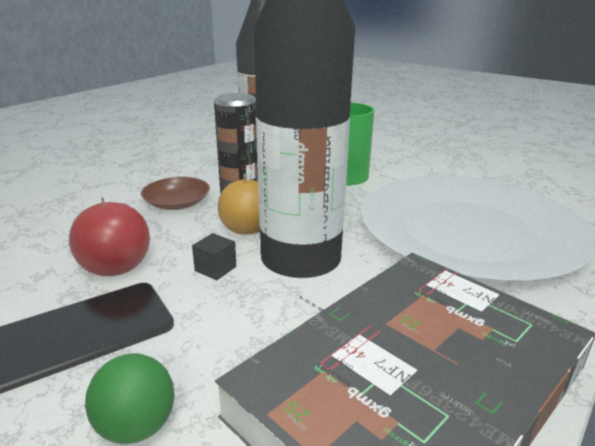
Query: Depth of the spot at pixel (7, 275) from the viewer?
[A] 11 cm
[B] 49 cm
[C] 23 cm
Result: B
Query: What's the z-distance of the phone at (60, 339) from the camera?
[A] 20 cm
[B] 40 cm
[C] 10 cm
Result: B
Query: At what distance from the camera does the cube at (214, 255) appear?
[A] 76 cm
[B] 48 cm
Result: B
